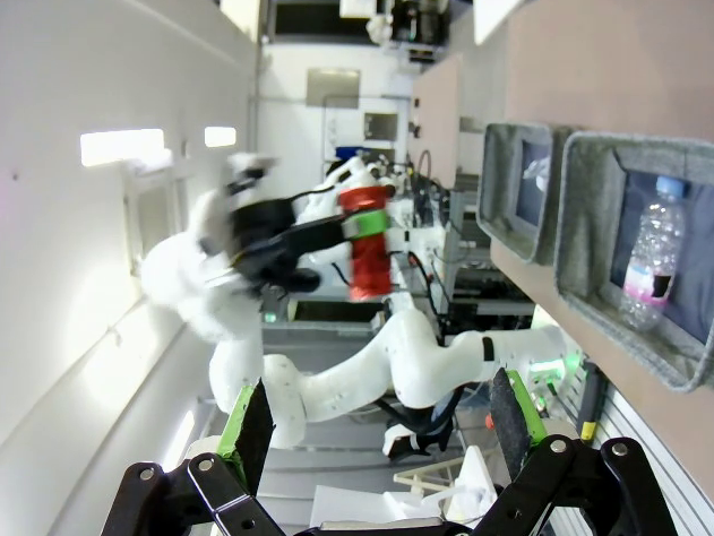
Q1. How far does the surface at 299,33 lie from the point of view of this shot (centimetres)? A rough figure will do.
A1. About 542 centimetres.

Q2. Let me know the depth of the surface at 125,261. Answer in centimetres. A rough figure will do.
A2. About 235 centimetres.

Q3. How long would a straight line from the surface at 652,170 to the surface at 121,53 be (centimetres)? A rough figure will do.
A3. About 279 centimetres.

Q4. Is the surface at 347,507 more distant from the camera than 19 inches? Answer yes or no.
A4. Yes.

